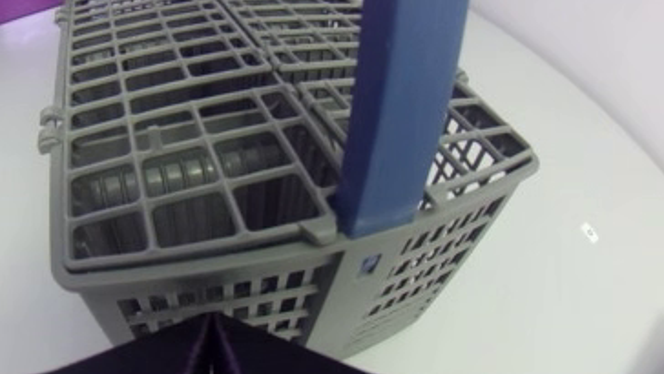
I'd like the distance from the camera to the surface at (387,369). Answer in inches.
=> 7.7 in
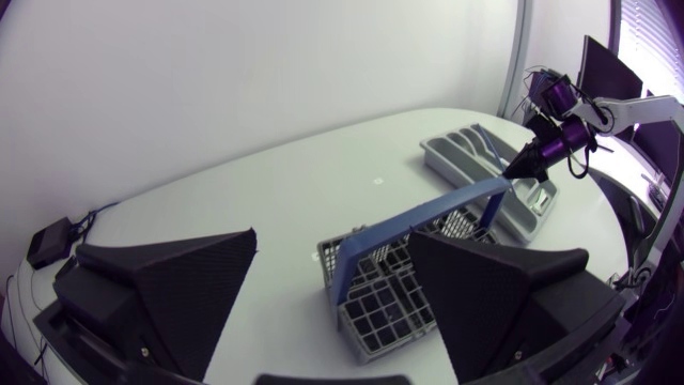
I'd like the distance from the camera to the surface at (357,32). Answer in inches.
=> 23.9 in
